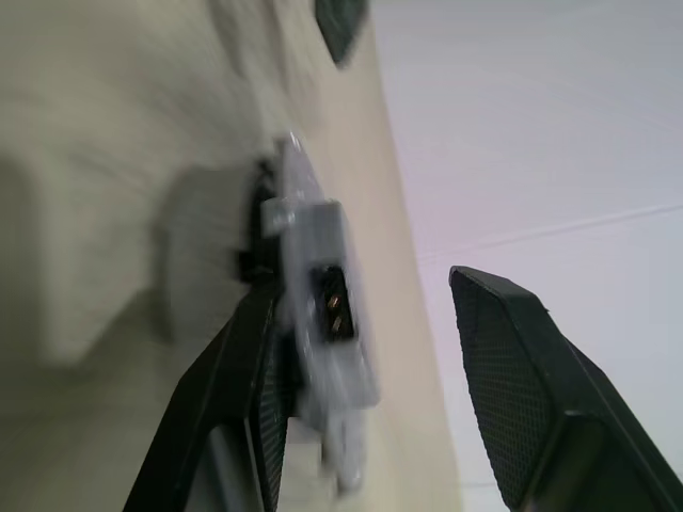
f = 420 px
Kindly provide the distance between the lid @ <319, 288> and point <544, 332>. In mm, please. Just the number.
50

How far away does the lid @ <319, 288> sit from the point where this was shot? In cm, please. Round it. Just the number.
10

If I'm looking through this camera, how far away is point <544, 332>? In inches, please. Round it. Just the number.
3

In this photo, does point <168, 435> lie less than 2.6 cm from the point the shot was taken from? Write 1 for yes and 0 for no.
0

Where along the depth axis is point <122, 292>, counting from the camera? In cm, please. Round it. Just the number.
9

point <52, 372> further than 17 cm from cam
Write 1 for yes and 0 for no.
0

